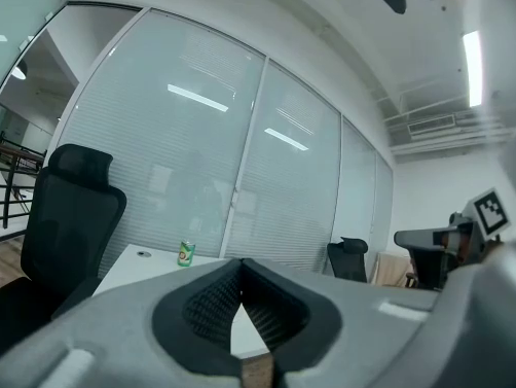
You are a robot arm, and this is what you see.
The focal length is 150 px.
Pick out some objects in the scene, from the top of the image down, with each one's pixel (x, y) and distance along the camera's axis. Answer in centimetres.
green soda can: [186, 251], 61.5 cm
black office chair: [346, 257], 123.3 cm

